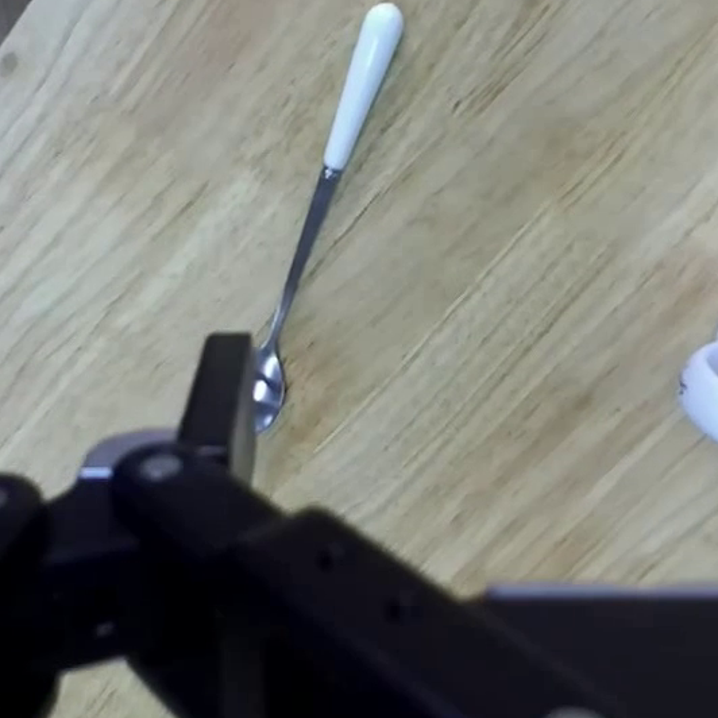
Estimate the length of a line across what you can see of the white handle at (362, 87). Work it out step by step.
Real size ~ 6.2 cm
Endpoints: (337, 171), (389, 3)
Apparent size = sqrt((389 - 337)**2 + (171 - 3)**2) = 176 px
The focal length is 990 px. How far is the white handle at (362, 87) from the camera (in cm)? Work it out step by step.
Depth = focal length * real size / apparent size = 990 * 6.2 / 176 = 34.9 cm
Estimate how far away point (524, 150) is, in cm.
36.3
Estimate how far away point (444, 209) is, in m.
0.371
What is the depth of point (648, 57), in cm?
35.0
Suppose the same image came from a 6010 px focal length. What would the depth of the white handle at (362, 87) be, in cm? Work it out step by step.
Depth = focal length * real size / apparent size = 6010 * 6.2 / 176 = 211.7 cm
